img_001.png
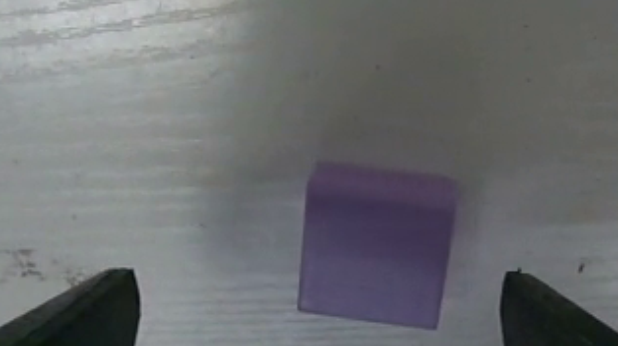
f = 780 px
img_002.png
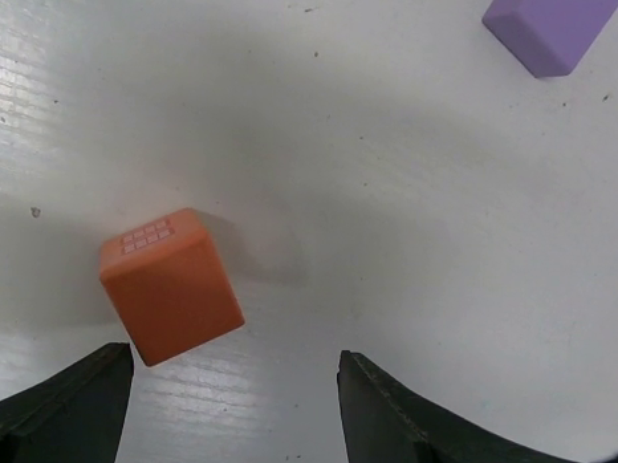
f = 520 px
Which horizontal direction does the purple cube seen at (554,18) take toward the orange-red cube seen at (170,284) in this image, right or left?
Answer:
left
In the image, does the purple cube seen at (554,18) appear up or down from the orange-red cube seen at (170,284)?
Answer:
up
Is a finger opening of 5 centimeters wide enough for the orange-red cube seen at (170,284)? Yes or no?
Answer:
yes
